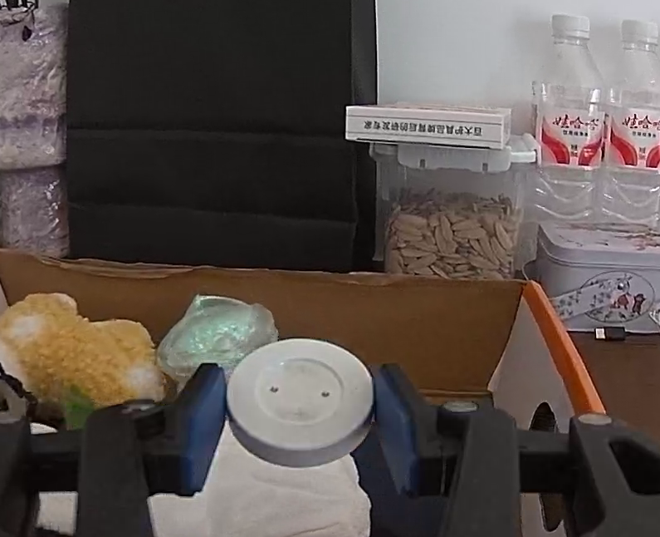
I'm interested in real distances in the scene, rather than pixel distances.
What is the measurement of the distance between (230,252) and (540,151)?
0.850ft

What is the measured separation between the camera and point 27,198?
0.526 meters

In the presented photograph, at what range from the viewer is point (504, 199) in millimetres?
422

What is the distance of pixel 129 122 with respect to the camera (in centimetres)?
47.7

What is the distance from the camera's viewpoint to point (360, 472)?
0.758 feet

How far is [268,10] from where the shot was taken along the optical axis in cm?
42.2

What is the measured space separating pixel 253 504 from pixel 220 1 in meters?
0.372

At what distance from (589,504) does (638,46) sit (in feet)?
1.578

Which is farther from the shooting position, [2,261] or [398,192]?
[398,192]

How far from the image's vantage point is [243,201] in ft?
1.547

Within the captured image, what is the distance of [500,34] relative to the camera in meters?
0.493

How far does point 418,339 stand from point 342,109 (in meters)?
0.184

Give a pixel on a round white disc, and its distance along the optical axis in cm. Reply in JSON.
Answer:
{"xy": [300, 411], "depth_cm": 13.0}

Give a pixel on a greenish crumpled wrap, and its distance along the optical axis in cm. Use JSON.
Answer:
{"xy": [217, 327], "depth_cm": 29.6}

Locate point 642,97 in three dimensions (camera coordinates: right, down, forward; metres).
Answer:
(0.258, -0.135, 0.446)

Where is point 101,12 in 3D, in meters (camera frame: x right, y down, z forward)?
(-0.188, -0.210, 0.454)

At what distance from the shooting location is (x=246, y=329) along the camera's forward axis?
0.298 m

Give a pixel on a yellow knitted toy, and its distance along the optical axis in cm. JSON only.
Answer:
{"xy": [75, 352], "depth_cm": 27.6}

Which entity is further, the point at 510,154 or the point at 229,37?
the point at 229,37

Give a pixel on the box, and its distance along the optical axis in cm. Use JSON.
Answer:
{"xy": [557, 340], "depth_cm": 24.9}

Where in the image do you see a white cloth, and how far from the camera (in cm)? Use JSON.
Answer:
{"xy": [283, 498], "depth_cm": 19.7}

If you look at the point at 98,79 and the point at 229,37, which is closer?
the point at 229,37
